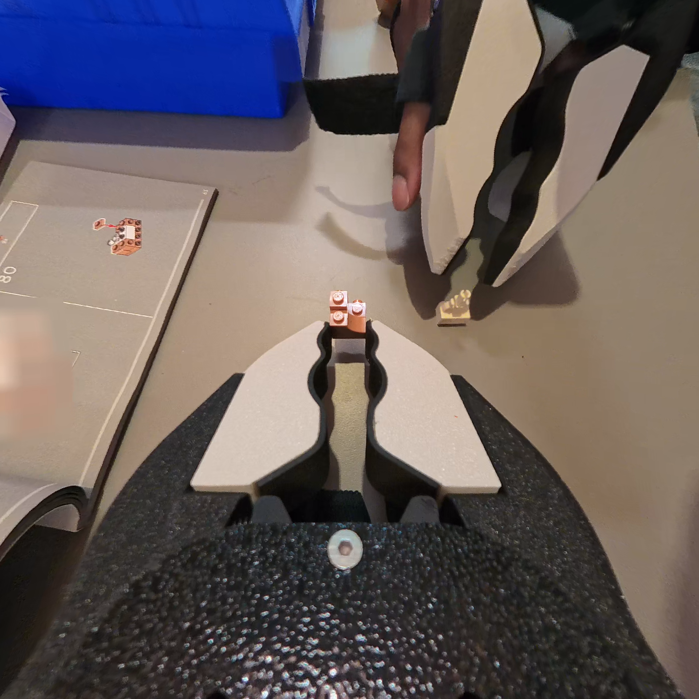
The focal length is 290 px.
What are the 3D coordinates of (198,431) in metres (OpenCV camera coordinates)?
(-0.038, 0.021, 0.074)

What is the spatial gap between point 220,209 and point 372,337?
14.6 cm

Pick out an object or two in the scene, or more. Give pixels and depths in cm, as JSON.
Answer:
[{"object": "small brown brick assembly", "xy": [347, 314], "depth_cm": 13.1}]

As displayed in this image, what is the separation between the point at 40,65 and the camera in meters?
0.185

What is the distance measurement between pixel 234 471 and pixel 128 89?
10.67 inches

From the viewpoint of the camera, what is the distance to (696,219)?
0.192 meters

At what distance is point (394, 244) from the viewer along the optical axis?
0.183 metres

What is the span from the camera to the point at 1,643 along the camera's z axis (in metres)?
0.118

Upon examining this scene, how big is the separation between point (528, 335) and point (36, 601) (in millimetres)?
262

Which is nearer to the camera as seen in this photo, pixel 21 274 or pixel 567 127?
pixel 567 127

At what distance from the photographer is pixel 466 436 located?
0.241 ft

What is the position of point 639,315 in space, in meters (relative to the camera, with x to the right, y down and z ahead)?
(0.169, -0.020, 0.170)

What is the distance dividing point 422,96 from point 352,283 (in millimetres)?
88

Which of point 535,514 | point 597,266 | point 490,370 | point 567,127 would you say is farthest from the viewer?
point 597,266

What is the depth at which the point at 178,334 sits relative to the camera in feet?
0.532

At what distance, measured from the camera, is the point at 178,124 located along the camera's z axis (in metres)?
0.211

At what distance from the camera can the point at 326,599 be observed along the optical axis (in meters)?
0.043

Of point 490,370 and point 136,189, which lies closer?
point 490,370
